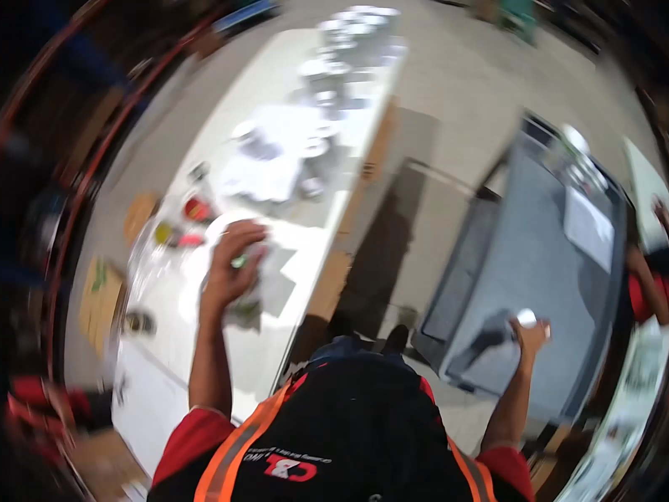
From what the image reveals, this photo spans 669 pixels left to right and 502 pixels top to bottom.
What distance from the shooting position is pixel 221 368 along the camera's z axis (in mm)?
372

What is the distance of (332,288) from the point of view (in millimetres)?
1075

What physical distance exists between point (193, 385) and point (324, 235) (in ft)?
1.787

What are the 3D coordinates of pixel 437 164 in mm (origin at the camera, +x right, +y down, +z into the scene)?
(638, -538, 1447)

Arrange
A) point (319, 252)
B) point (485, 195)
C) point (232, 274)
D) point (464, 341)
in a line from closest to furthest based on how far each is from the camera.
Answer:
point (232, 274) < point (464, 341) < point (319, 252) < point (485, 195)

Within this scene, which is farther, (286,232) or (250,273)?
(286,232)

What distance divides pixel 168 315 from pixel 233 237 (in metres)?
0.651

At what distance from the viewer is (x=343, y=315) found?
1.556 m

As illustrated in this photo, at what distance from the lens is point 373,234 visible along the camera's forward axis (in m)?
1.551

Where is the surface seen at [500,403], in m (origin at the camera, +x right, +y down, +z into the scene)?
(0.354, 0.324, 0.389)

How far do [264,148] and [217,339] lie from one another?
1.572 feet

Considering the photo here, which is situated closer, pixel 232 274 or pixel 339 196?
pixel 232 274

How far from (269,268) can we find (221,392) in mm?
442

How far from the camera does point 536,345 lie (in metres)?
0.460

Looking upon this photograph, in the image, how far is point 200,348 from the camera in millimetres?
356

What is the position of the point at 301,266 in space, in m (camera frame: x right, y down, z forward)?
(-0.096, 0.047, 0.753)

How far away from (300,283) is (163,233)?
1.832ft

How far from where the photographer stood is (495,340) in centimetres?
61.1

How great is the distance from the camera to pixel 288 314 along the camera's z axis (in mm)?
727

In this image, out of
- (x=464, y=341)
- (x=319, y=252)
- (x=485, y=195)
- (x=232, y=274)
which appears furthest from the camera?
(x=485, y=195)

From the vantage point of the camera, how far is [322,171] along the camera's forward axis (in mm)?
738

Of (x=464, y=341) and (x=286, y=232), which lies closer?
(x=464, y=341)

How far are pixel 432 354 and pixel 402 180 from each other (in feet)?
3.661
